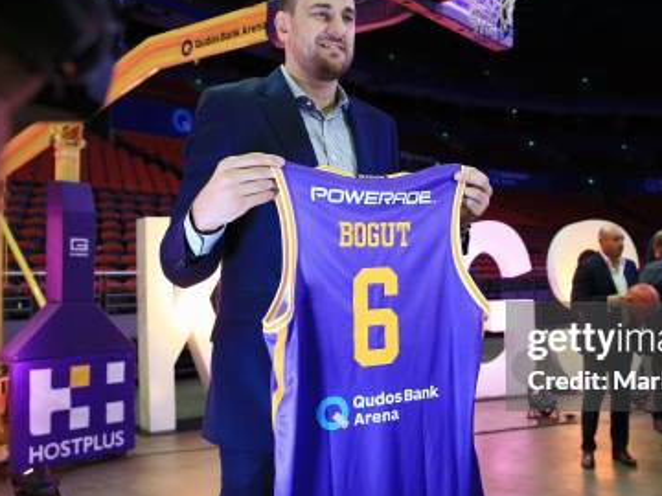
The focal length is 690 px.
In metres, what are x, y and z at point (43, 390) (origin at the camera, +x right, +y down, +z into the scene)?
(-1.97, 0.98, 5.04)

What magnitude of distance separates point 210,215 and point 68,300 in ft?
13.5

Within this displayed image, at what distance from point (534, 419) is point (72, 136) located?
16.7 ft

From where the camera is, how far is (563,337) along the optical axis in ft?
26.9

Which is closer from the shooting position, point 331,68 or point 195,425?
point 331,68

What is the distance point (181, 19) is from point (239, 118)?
547 inches

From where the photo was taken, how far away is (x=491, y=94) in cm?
2300

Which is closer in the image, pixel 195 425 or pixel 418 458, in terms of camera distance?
pixel 418 458

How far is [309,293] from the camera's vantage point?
6.13ft

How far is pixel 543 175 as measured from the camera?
24632 millimetres

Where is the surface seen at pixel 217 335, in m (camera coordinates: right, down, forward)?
(-0.29, 0.23, 1.87)

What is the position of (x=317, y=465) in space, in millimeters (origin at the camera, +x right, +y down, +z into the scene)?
(-32, 576, 1850)

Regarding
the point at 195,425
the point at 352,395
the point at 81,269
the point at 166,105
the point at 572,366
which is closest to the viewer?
the point at 352,395

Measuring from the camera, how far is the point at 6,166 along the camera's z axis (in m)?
5.78

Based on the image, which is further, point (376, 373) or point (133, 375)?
point (133, 375)

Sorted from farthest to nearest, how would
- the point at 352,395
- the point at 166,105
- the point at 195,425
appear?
the point at 166,105, the point at 195,425, the point at 352,395

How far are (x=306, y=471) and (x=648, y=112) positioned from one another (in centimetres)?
2653

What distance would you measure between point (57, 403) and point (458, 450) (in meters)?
3.89

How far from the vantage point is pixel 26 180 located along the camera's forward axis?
1344 cm

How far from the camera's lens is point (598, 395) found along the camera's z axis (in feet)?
17.6

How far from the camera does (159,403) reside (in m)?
6.56

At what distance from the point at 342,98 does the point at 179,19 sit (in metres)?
13.7

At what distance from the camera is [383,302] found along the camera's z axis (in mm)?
2003
